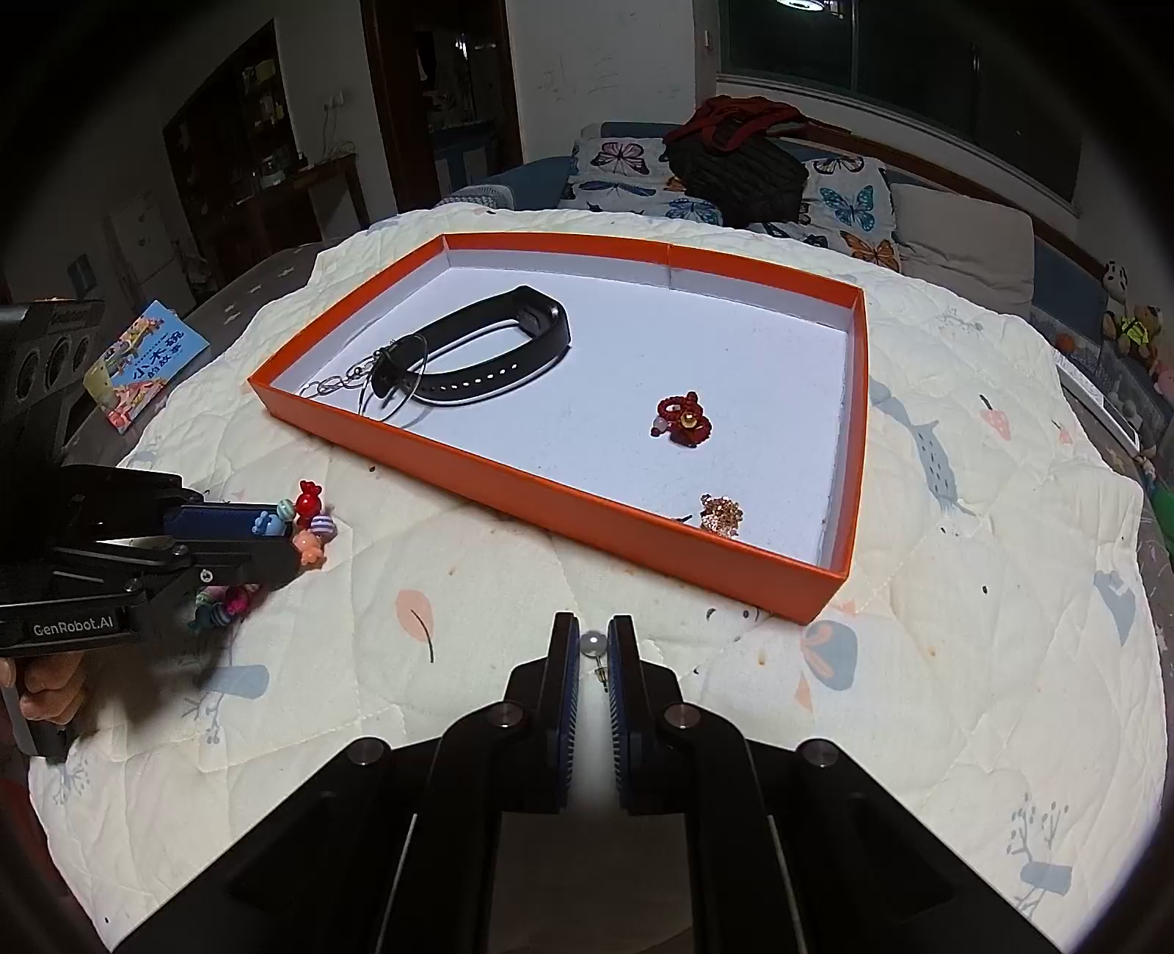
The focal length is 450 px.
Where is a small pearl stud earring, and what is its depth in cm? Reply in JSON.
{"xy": [592, 644], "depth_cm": 12.5}
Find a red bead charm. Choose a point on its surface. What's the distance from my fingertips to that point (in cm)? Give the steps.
Where the fingertips would meet: at (592, 630), depth ≈ 12.9 cm
Red bead charm: at (683, 419), depth ≈ 16.3 cm
Ahead = object depth − fingertip depth = 16.3 − 12.9 = 3.4 cm
Right of the fingertips ≈ 3.4 cm
Down from the fingertips ≈ -6.9 cm
Straight-line distance = √(ahead² + right² + down²) = √(3.4² + 3.4² + (-6.9)²) = 8.4 cm
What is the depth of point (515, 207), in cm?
117.3
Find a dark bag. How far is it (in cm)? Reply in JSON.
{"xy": [740, 172], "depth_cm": 110.7}
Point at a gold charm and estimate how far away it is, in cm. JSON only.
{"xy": [721, 513], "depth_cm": 14.8}
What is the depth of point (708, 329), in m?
0.22
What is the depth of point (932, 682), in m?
0.10
